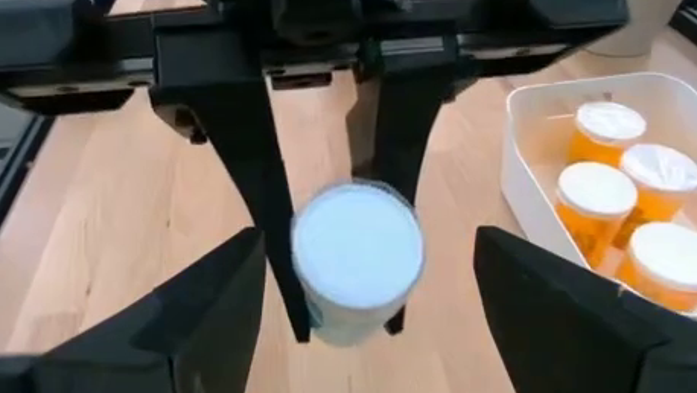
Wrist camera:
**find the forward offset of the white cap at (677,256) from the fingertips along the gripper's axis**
~13.4 centimeters

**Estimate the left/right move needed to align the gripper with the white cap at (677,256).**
17.4 centimeters right

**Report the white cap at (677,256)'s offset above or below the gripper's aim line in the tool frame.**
8.5 centimeters down

